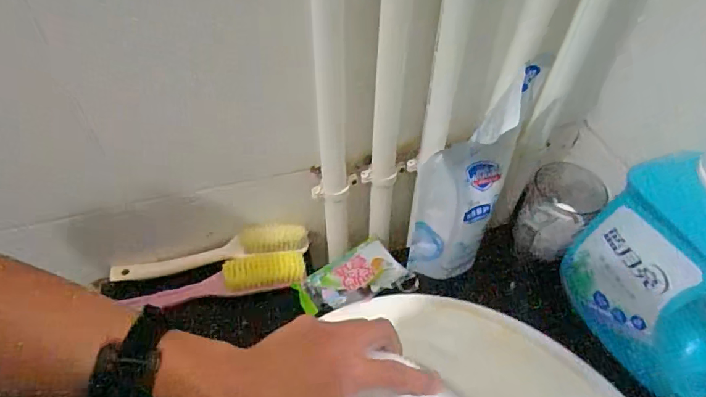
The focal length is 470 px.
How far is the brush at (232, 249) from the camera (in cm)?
53.7
